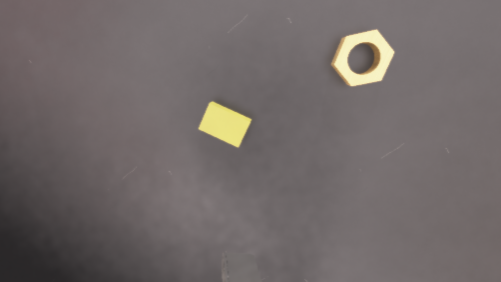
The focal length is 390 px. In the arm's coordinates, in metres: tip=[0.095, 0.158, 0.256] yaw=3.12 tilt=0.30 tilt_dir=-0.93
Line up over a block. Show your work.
Block: pixel (225, 124)
Spot straight below the gripper: (215, 118)
Gap right in the picture ≈ 0.008 m
Gap up in the picture ≈ -0.005 m
Picture right, in the arm's axes = (cos(yaw), sin(yaw)) = (cos(3.12), sin(3.12)) = (-1.000, 0.022)
Picture up, in the arm's axes = (-sin(yaw), cos(yaw)) = (-0.022, -1.000)
Move = gap right × picture right + gap up × picture up = 0.008 × (-1.000, 0.022) + (-0.005) × (-0.022, -1.000) = (-0.008, 0.005) m
Goal = tip + move = (0.095, 0.158) + (-0.008, 0.005) = (0.087, 0.163) m
Distance to move = √((-0.008)² + 0.005²) = 0.009 m
Lined up before moving (within 0.02 m)? 0.009 < 0.02, so yes
